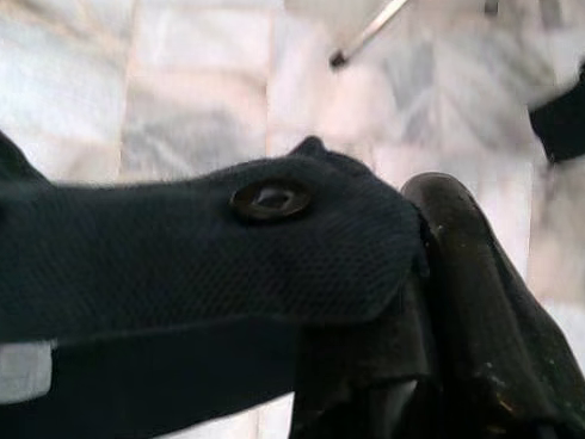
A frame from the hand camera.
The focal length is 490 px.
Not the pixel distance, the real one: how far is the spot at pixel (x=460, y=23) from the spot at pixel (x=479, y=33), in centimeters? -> 4.8 centimeters.
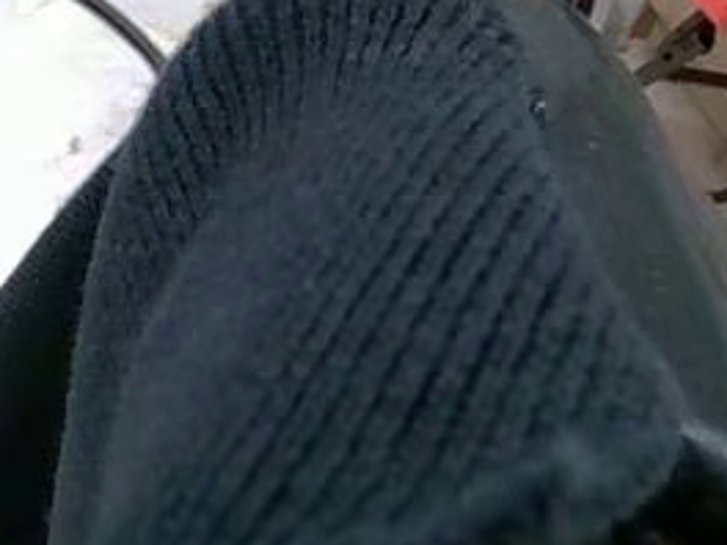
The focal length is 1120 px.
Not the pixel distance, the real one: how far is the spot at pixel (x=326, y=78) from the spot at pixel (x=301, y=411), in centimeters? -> 2.2 centimeters.
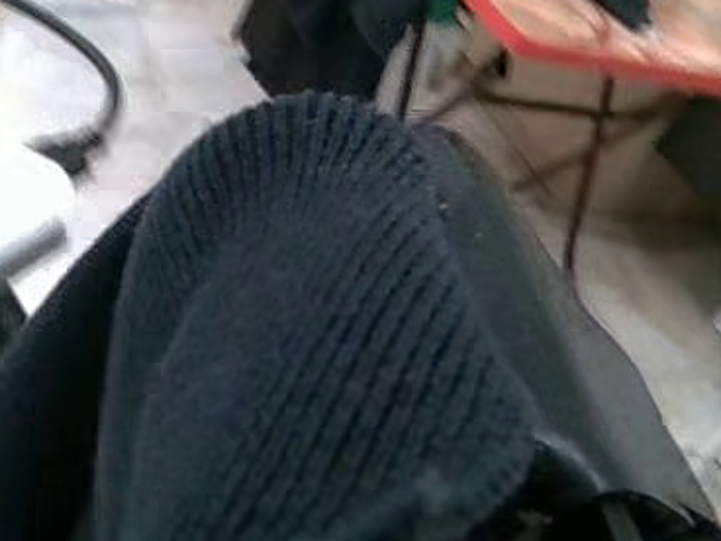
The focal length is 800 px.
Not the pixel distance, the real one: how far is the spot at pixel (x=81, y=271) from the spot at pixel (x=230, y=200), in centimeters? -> 4.1 centimeters.
